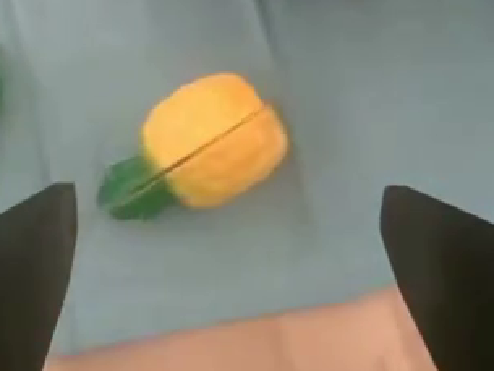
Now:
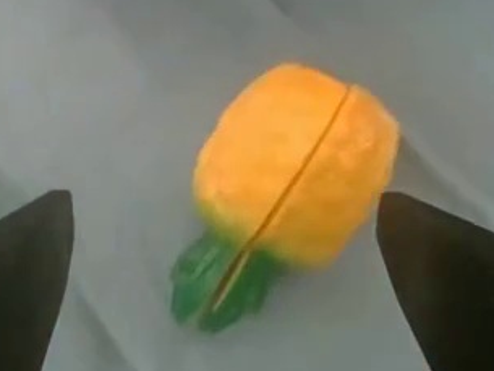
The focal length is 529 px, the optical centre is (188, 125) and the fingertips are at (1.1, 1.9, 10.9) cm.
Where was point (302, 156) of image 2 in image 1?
[209, 138]
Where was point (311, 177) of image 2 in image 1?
[209, 153]
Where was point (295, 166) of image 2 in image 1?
[202, 142]
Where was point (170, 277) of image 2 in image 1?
[105, 172]
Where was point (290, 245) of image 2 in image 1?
[183, 188]
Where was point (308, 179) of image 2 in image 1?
[207, 153]
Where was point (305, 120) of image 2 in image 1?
[221, 117]
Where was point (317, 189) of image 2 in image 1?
[210, 162]
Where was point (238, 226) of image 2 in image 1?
[156, 162]
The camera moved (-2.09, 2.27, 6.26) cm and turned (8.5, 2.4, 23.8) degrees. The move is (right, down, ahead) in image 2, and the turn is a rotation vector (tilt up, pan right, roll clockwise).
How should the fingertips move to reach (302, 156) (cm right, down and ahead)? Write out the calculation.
Match in image 1: (209, 138)
Lens distortion: small
Corrected for the turn = (209, 138) rotated by (-8.5, -2.4, -23.8) degrees = (207, 210)
Shift in x = 207 - 302 = -95 px
Pixels from centre = 207 - 188 = 19 px
Depth = (focal length · move right - pixels from centre · move ahead) / shift = (529 · (-2.09) - 19 · 6.26) / (-95) = (-1105.61 - 118.94) / (-95) = -1224.55 / (-95) = 12.9 cm
Right of the camera = (x - centre x) · depth / focal length = (302 - 188) · 12.9 / 529 = 2.8 cm
Down from the camera = (y - centre y) · depth / focal length = (156 - 125) · 12.9 / 529 = 0.8 cm
Offset = (right, down, depth) - fingertips = (2.8, 0.8, 12.9) - (1.1, 1.9, 10.9) = (1.7, -1.1, 2.0) cm
If I closed now, would that point be between the fingertips? no
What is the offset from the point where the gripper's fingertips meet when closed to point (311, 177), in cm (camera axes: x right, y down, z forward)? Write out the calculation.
Match in image 1: (209, 153)
Lens distortion: small
Corrected for the turn = (209, 153) rotated by (-8.5, -2.4, -23.8) degrees = (214, 224)
Shift in x = 214 - 311 = -97 px
Pixels from centre = 214 - 188 = 26 px
Depth = (focal length · move right - pixels from centre · move ahead) / shift = (529 · (-2.09) - 26 · 6.26) / (-97) = (-1105.61 - 162.76) / (-97) = -1268.37 / (-97) = 13.1 cm
Right of the camera = (x - centre x) · depth / focal length = (311 - 188) · 13.1 / 529 = 3.0 cm
Down from the camera = (y - centre y) · depth / focal length = (177 - 125) · 13.1 / 529 = 1.3 cm
Offset = (right, down, depth) - fingertips = (3.0, 1.3, 13.1) - (1.1, 1.9, 10.9) = (1.9, -0.6, 2.2) cm
If I closed now, would that point be between the fingertips? no
